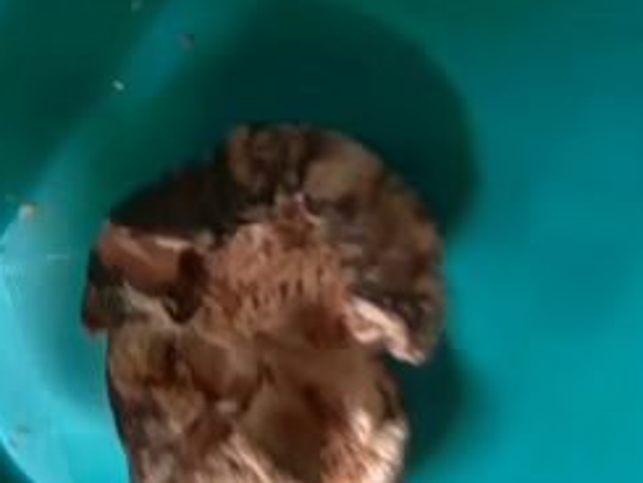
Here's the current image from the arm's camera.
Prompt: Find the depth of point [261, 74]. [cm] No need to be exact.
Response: 9 cm

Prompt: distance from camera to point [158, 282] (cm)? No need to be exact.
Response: 8 cm

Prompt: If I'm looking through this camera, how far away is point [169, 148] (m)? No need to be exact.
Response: 0.10 m

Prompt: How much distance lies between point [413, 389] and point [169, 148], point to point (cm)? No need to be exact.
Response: 4 cm

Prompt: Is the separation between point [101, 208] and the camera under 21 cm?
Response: Yep

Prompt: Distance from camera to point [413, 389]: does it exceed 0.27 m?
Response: Nope

